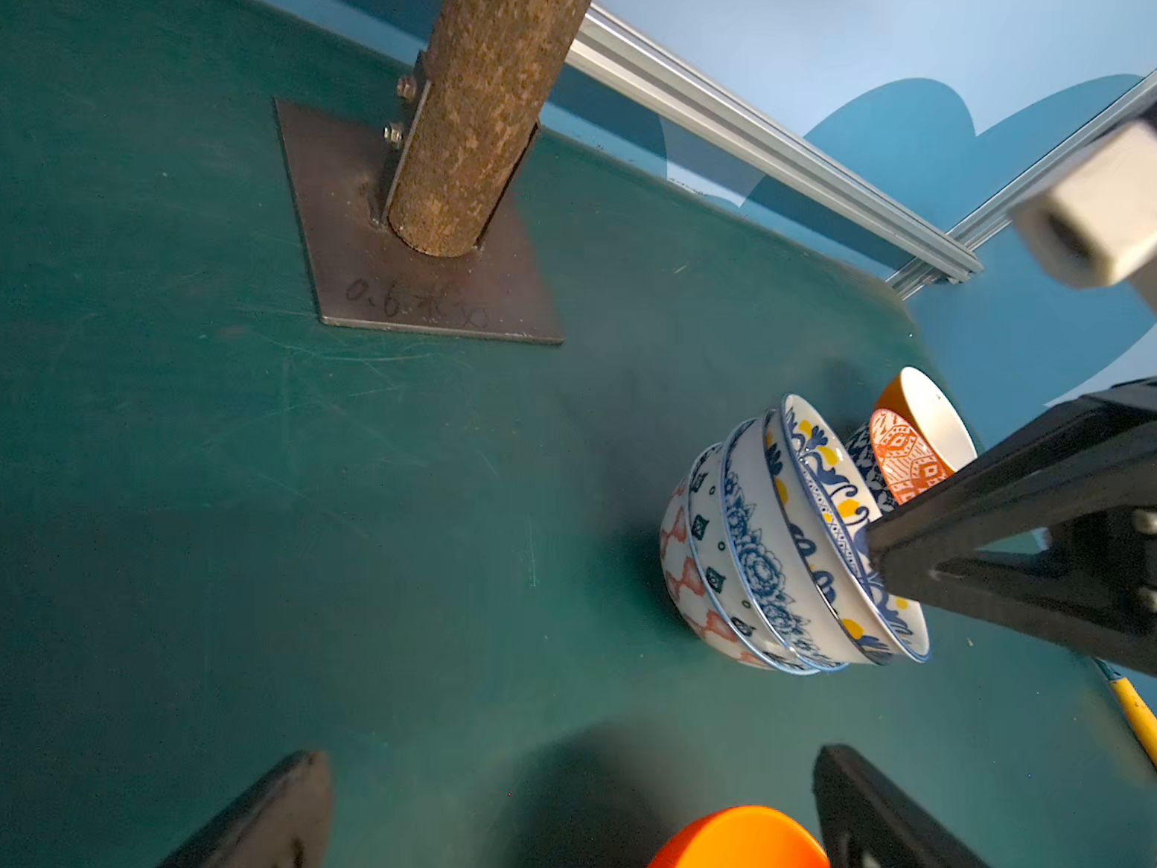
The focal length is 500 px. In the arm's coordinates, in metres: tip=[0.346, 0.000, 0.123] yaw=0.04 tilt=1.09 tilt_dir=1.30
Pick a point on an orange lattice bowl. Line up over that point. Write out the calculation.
Orange lattice bowl: at (905, 454)
Where the gripper would land: (416, 769)
Offset right in the image ~ 0.366 m
Offset up in the image ~ 0.219 m
Image right, in the arm's axes = (cos(yaw), sin(yaw)) = (cos(0.04), sin(0.04)) = (0.999, 0.040)
Image up, in the arm's axes = (-sin(yaw), cos(yaw)) = (-0.040, 0.999)
Move = offset right * image right + offset up * image up = 0.366 * (0.999, 0.040) + 0.219 * (-0.040, 0.999) = (0.357, 0.233) m
Goal = tip + move = (0.346, 0.000) + (0.357, 0.233) = (0.703, 0.233) m
Length of the move = sqrt(0.357**2 + 0.233**2) = 0.426 m
Lined up already (within 0.02 m)? 0.426 >= 0.02, so no
